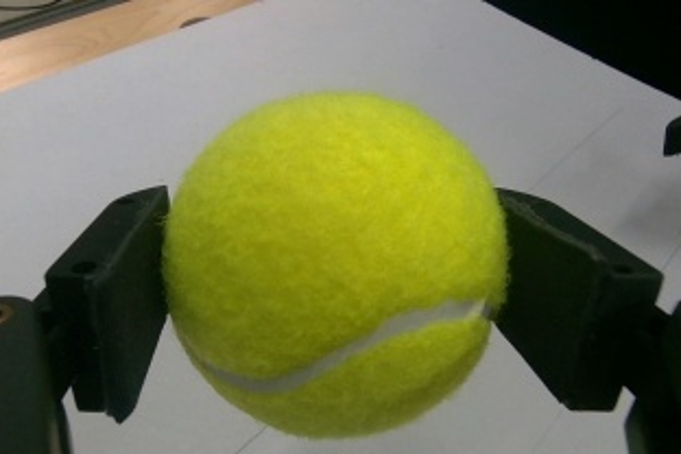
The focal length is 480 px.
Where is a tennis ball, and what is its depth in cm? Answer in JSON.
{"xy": [337, 258], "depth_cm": 7.5}
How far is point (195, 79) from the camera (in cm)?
36.4
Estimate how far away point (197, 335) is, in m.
0.088
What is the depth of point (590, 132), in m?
0.378
